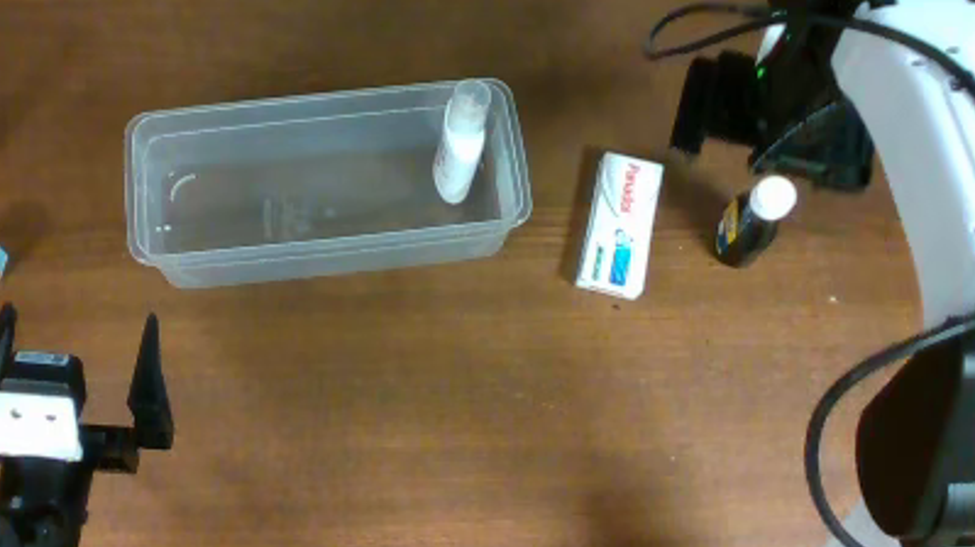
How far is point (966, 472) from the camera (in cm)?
46.6
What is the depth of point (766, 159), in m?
0.742
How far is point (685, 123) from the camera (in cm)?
76.7
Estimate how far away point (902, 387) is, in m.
0.490
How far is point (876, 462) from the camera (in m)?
0.518
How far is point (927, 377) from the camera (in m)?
0.468
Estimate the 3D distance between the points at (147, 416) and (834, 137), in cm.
48.0
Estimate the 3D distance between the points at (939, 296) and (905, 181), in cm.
6.4
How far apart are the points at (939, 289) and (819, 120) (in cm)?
21.7
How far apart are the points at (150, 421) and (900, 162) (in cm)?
46.5
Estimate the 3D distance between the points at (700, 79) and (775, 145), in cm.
7.4
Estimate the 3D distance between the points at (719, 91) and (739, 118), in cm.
2.3
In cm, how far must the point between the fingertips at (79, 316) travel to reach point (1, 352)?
5.7
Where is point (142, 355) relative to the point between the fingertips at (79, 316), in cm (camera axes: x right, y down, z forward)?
5.0, 2.2, -3.4
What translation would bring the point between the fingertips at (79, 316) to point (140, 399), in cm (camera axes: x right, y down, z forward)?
5.5, 4.5, -6.1
